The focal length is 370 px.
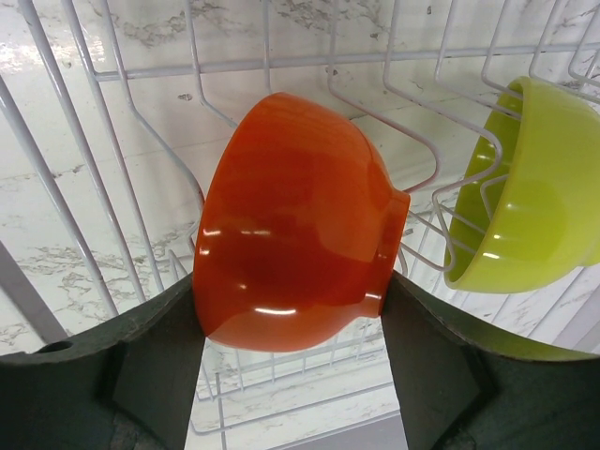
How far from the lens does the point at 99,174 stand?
0.199 m

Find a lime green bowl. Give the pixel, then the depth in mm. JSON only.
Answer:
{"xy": [530, 187], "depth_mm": 146}

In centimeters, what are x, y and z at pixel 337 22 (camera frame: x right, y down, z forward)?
(2.0, -10.1, 18.2)

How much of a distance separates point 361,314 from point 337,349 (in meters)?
0.273

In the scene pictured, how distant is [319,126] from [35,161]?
0.152 metres

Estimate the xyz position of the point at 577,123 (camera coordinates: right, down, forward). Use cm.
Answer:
(11.6, -4.3, 15.1)

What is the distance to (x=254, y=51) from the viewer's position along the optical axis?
0.589 ft

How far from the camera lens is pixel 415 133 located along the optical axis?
0.761 ft

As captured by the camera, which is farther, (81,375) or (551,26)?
(551,26)

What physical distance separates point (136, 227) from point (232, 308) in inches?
5.29

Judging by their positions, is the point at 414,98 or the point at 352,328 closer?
the point at 414,98

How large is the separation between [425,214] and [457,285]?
0.115 meters

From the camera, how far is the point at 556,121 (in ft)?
0.489

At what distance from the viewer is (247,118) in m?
0.125

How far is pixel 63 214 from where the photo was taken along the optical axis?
208mm

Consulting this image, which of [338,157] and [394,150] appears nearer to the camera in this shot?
[338,157]

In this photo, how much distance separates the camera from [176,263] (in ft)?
0.837

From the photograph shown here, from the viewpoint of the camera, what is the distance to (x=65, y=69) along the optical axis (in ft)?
0.534
